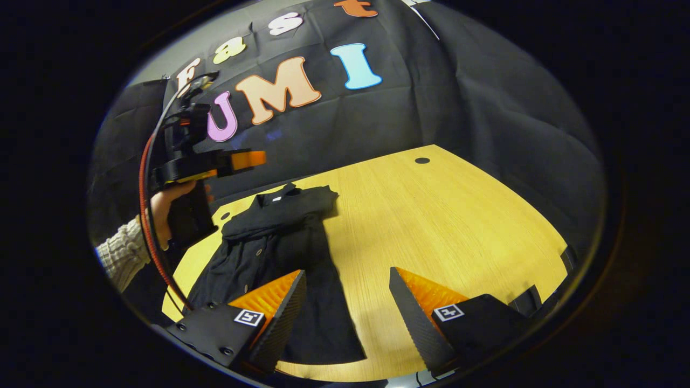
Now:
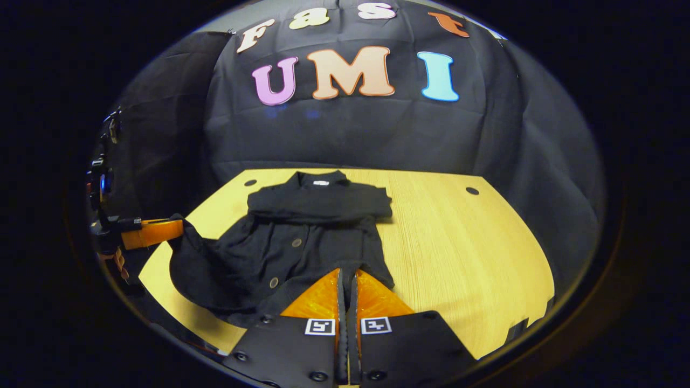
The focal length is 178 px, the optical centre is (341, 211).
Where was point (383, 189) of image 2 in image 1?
[327, 187]
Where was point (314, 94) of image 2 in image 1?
[253, 121]
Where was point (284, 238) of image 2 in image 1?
[250, 251]
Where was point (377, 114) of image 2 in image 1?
[312, 121]
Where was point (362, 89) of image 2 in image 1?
[292, 103]
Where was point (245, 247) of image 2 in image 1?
[225, 266]
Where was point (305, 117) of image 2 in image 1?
[254, 143]
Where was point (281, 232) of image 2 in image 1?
[248, 247]
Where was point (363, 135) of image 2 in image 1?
[307, 144]
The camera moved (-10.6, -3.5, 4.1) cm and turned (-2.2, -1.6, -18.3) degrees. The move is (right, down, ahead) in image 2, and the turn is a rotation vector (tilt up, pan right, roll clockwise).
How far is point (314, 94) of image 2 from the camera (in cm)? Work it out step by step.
Same point in image 1: (253, 121)
Lens distortion: too large to triangulate
Estimated depth ≈ 62.3 cm
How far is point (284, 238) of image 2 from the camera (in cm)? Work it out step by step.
Same point in image 1: (250, 251)
Lens distortion: too large to triangulate
Estimated depth ≈ 32.1 cm
